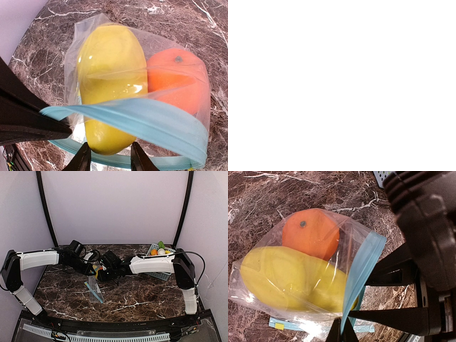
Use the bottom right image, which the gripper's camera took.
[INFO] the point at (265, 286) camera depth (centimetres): 9.2
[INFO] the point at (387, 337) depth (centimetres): 24.1
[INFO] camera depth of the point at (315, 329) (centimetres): 17.9
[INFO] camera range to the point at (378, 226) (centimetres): 26.8
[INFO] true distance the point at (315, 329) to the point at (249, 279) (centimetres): 14.0
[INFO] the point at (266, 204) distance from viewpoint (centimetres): 17.8
